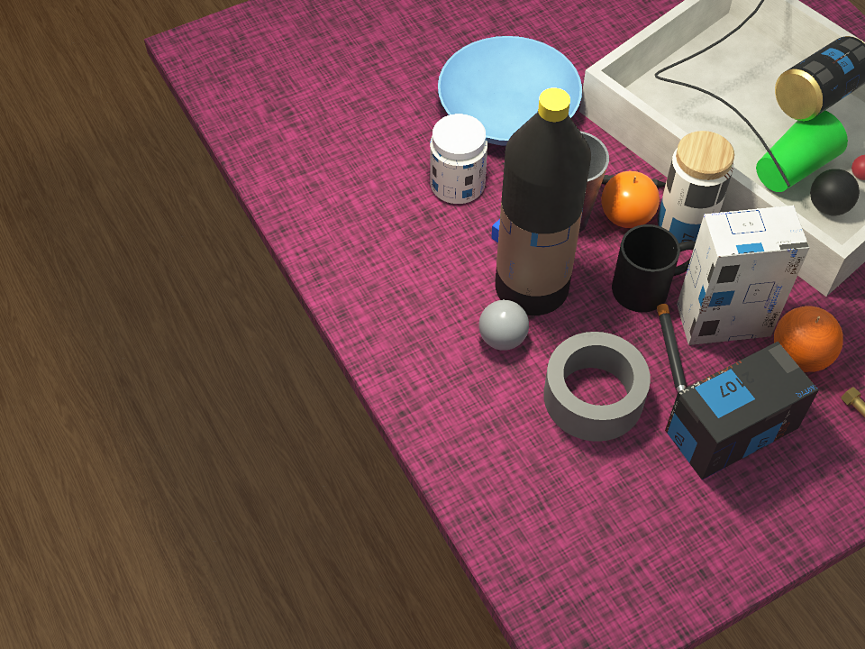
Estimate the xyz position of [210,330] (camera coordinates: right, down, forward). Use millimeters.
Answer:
(-452, 12, 2444)

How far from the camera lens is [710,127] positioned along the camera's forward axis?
1.554 meters

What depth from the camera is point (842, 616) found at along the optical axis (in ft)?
6.940

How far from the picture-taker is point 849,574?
2.158 m

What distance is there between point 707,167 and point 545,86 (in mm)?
317

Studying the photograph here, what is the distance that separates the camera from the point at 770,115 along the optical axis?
1566 mm

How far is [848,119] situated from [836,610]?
3.178 feet

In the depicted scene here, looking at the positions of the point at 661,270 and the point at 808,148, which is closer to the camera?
the point at 661,270

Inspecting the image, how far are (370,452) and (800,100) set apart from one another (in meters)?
1.138

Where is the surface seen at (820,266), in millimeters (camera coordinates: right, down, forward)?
(449, -67, 1388)

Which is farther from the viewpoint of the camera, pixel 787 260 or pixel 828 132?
pixel 828 132

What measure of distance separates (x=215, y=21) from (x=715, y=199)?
0.742 m

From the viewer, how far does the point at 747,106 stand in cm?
157.5

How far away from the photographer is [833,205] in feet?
4.718

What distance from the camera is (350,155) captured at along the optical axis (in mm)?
1531

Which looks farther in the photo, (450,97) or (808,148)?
(450,97)

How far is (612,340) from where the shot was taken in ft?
4.334

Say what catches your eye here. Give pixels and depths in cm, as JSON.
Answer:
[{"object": "ball", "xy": [834, 192], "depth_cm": 143.2}, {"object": "box", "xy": [740, 409], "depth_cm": 123.1}]
